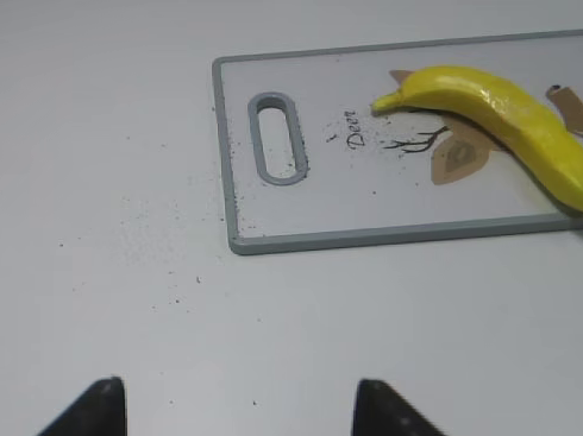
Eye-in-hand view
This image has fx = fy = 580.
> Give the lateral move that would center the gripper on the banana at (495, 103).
right by 7.8 in
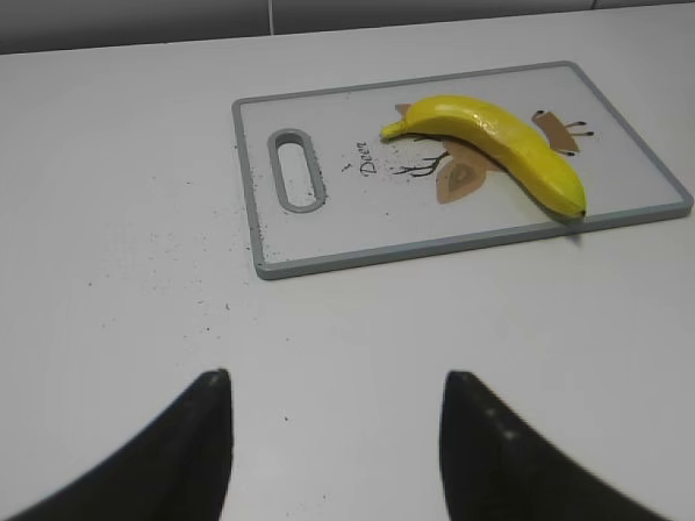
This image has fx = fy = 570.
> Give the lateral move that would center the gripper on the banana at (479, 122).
right by 5.0 in
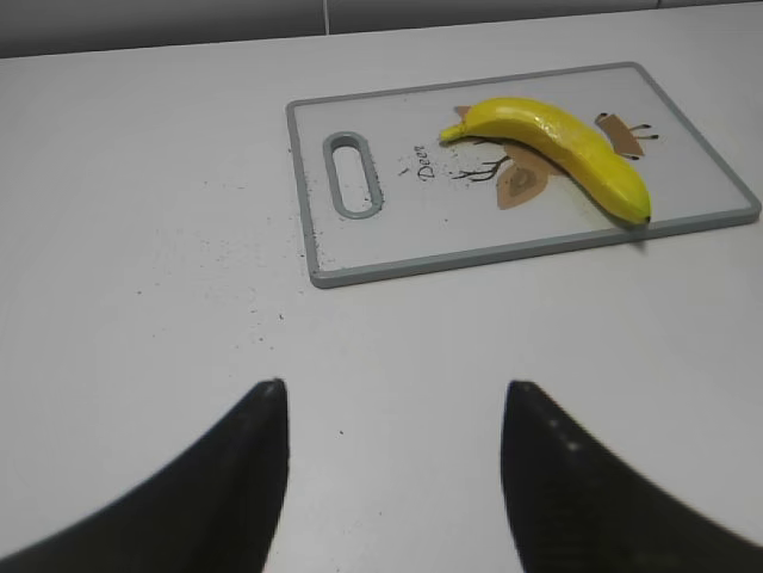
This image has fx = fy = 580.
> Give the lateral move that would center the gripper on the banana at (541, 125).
right by 4.9 in
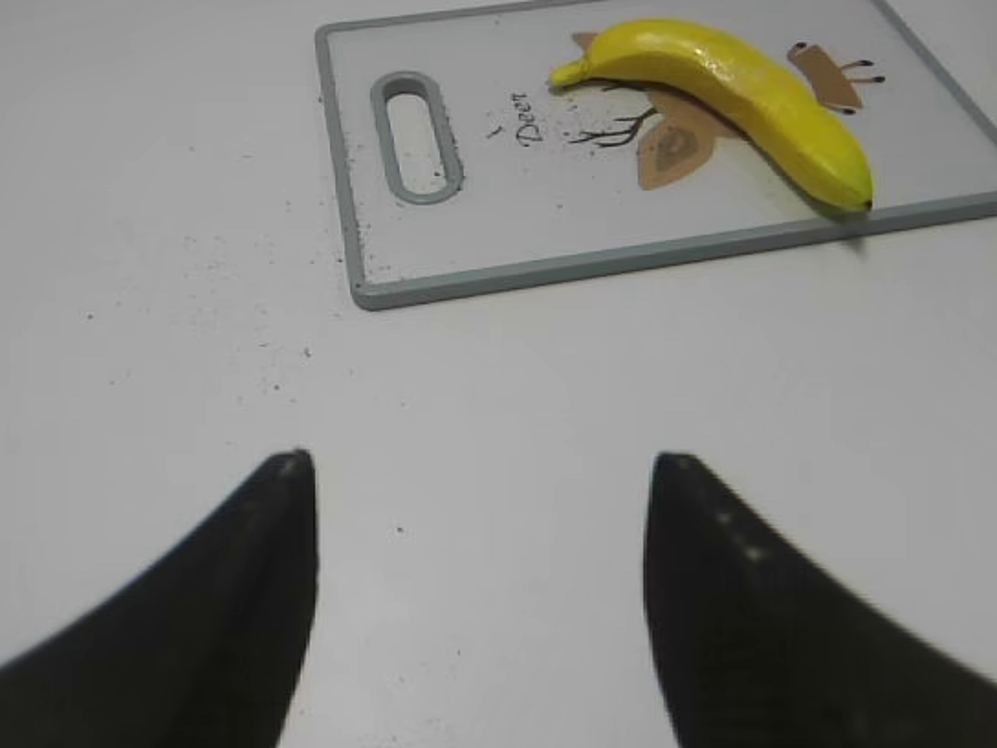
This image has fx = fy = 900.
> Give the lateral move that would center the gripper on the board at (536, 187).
right by 1.3 in
